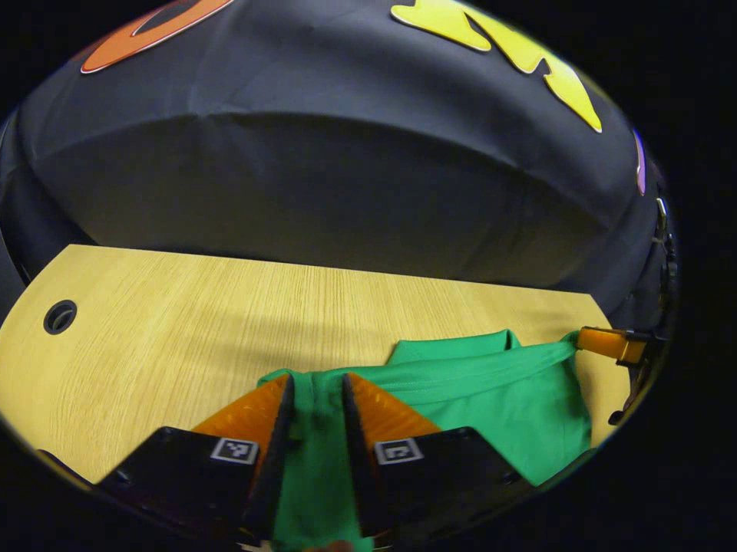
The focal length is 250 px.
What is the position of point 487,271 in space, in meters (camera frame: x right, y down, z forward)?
(0.163, -0.008, 0.308)

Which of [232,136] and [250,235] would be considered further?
[250,235]

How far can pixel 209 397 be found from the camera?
0.382 ft

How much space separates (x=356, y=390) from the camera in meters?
0.122

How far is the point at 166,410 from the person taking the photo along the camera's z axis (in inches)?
3.69

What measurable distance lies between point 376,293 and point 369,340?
6.9 centimetres

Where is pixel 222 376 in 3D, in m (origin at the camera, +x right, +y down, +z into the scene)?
(-0.097, 0.079, 0.133)

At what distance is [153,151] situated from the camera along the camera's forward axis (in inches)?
5.42

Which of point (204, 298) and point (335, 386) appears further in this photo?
point (204, 298)

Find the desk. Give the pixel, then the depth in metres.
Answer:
(180, 337), 0.144 metres

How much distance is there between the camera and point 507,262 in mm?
307

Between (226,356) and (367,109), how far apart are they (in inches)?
9.83

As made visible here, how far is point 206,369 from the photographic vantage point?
0.132 meters

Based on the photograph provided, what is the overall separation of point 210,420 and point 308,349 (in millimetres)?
106

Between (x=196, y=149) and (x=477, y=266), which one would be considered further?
(x=477, y=266)

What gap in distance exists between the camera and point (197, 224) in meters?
0.207

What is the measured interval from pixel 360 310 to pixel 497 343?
149mm

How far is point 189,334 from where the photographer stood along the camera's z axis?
14.9 centimetres
